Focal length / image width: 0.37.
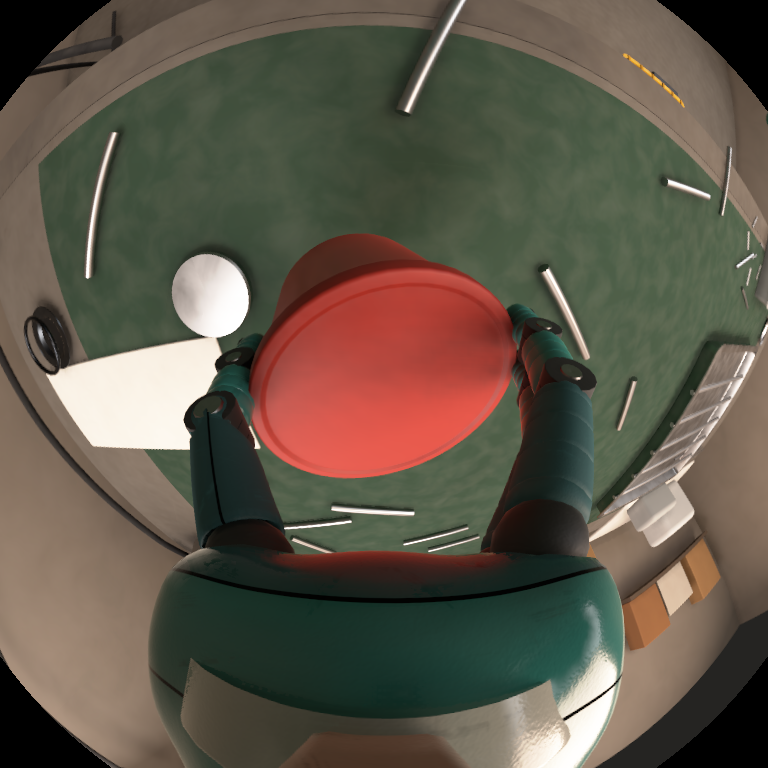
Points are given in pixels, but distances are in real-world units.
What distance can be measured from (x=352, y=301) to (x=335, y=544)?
763 millimetres

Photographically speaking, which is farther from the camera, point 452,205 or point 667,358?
point 667,358

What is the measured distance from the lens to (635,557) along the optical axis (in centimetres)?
122.2

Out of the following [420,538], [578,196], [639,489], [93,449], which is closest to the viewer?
[578,196]

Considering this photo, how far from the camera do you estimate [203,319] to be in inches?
10.43

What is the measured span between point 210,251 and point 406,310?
250 mm

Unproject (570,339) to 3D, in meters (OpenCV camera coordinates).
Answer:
(0.274, -0.065, 0.351)

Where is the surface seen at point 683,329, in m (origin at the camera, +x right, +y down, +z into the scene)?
(0.654, -0.119, 0.361)

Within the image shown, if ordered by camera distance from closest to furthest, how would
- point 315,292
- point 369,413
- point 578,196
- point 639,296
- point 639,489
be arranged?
1. point 315,292
2. point 369,413
3. point 578,196
4. point 639,296
5. point 639,489

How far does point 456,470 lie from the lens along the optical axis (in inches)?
19.98

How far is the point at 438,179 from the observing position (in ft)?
0.72

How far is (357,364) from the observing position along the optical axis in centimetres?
10.4

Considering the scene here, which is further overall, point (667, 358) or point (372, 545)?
point (372, 545)

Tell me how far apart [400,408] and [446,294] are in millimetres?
57

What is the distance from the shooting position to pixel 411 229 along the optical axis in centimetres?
25.1

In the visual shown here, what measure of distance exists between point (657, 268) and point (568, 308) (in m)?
0.23

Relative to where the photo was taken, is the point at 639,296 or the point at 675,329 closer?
the point at 639,296

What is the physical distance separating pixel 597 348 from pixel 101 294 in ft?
2.40

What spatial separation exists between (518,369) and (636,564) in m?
2.47

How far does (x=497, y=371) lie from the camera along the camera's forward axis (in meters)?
0.13

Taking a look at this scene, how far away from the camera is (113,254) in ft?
0.66

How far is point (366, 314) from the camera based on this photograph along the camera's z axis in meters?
0.09

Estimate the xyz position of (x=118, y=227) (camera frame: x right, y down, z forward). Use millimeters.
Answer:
(-304, -179, 186)
